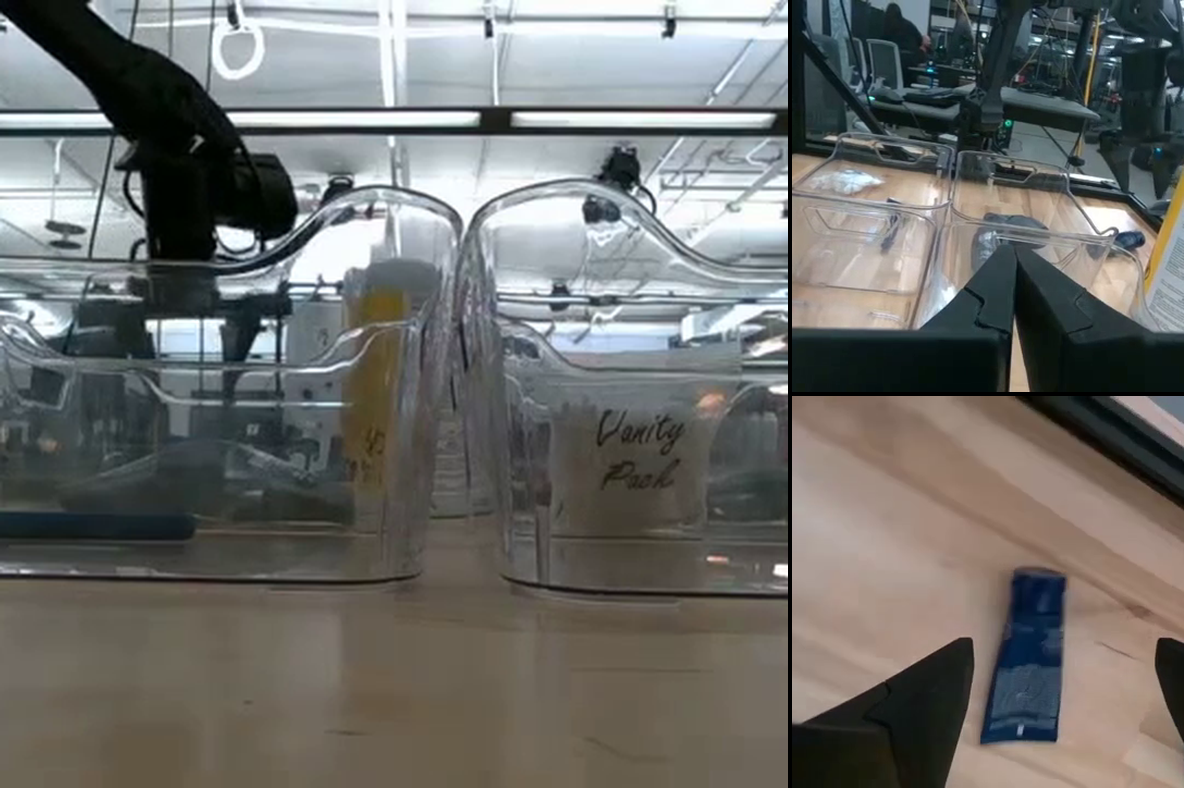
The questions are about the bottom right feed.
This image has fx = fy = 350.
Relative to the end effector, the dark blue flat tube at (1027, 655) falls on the left.
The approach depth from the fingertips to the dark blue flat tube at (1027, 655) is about 63 millimeters.
